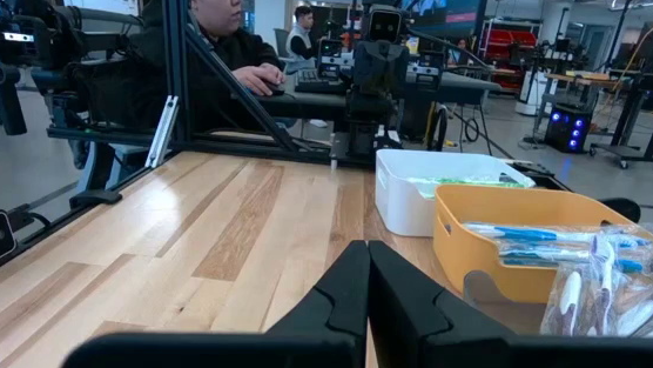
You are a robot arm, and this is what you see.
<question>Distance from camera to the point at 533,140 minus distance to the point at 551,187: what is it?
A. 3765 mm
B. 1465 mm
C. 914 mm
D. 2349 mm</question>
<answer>A. 3765 mm</answer>
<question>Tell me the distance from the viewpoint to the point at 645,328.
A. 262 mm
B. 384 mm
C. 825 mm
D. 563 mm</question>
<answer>A. 262 mm</answer>
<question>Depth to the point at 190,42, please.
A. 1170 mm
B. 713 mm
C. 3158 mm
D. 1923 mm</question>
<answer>B. 713 mm</answer>
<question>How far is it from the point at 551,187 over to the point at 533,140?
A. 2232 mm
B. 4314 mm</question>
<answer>B. 4314 mm</answer>
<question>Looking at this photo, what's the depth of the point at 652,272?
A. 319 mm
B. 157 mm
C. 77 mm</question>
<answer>A. 319 mm</answer>
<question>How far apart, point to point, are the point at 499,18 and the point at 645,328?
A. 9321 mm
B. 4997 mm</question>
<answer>B. 4997 mm</answer>
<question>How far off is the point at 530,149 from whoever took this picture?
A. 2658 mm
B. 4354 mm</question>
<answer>B. 4354 mm</answer>
